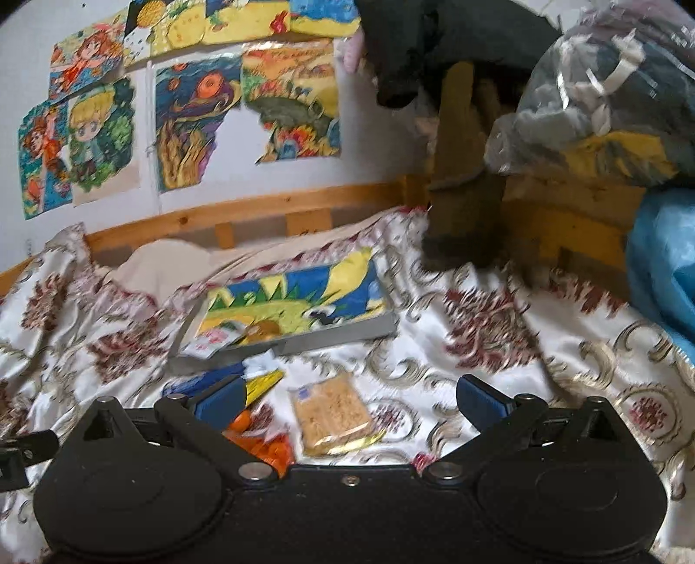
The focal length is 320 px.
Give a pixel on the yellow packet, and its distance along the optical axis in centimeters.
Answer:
(261, 382), 36.8 centimeters

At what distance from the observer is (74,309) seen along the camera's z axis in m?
0.508

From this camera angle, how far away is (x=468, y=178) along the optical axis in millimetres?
438

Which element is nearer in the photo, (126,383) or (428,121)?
(126,383)

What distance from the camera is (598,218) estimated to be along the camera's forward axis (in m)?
0.337

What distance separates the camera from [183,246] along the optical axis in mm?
712

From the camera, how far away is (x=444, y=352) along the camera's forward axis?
41.4cm

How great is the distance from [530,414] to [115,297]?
73.6 centimetres

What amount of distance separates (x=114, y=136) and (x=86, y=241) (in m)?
0.300

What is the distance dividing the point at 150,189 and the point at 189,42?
43.2 cm

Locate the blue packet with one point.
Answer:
[204,382]

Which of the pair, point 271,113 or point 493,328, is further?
point 271,113

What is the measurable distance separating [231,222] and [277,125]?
0.288 meters

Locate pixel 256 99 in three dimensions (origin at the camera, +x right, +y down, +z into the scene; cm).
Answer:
(-25.3, -53.0, 71.5)

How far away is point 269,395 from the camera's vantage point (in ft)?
1.239

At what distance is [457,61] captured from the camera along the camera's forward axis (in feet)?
1.306

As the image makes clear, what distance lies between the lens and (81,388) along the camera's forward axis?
0.347 m

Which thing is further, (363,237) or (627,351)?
(363,237)

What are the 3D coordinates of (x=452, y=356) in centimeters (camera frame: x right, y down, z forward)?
(13.1, 7.3, 40.5)

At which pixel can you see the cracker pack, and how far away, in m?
(332, 412), 0.331 m
